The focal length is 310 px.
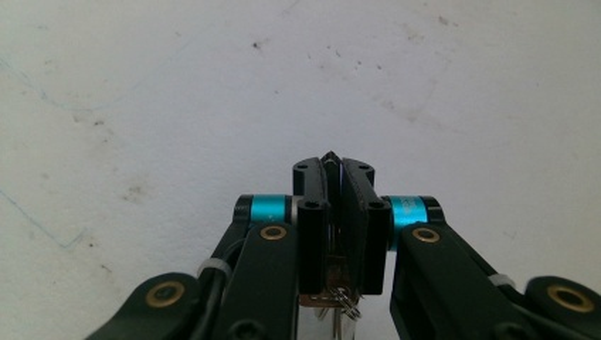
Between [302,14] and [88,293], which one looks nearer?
[88,293]

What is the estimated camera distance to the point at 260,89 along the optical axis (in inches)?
8.08

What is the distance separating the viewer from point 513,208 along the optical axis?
0.582 feet

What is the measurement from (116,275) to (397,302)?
0.14 metres

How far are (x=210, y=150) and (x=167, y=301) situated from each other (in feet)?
0.45

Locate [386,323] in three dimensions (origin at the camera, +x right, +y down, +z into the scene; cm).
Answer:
(4.2, 7.5, 15.0)

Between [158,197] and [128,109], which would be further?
[128,109]

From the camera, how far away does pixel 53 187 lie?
17.3cm

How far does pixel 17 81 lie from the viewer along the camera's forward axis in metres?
0.20

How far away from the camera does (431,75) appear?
0.21 metres

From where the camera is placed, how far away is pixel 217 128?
0.19 metres

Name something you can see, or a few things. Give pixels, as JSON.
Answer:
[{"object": "key ring", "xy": [342, 301]}]

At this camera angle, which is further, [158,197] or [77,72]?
[77,72]

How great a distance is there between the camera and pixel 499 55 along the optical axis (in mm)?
225

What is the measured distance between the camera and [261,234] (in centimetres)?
7.3

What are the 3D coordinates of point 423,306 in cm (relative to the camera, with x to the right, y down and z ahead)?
(2.4, 2.7, 6.0)

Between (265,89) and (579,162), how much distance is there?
0.671 ft

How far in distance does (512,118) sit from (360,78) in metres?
0.10
